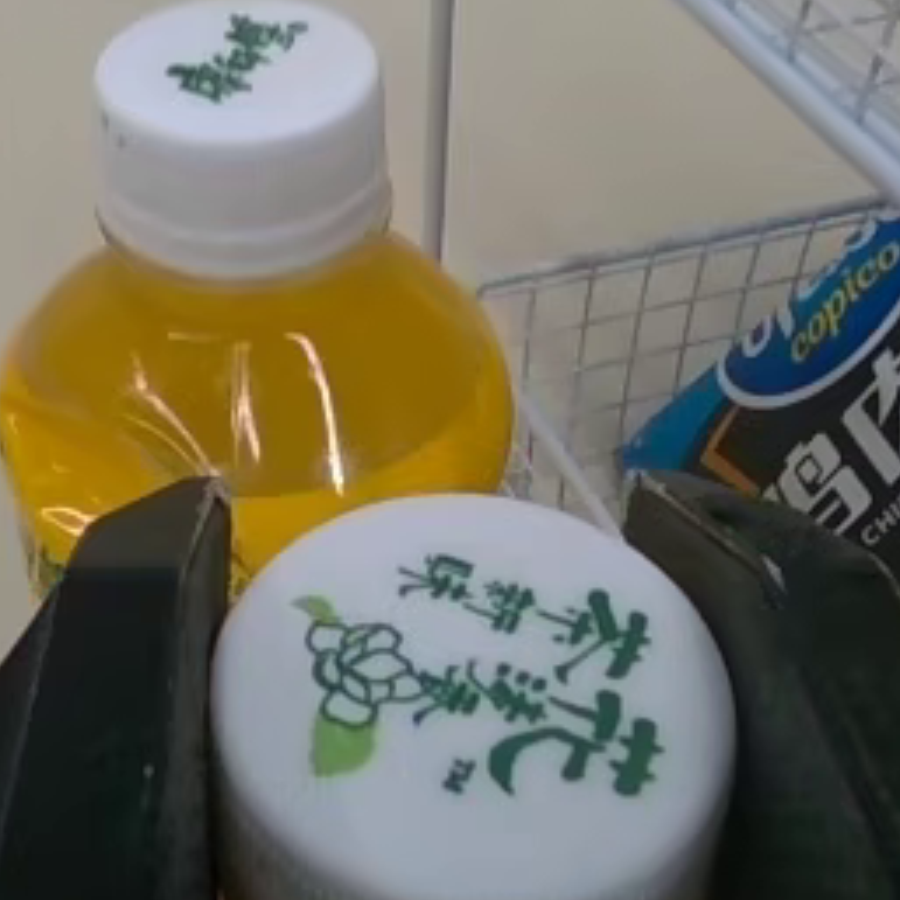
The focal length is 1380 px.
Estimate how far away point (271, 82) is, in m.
0.135
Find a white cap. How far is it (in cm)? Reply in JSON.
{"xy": [474, 719], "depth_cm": 7.6}
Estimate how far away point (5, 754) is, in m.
0.067
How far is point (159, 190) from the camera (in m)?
0.134
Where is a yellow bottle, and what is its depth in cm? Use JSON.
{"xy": [257, 341], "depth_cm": 14.4}
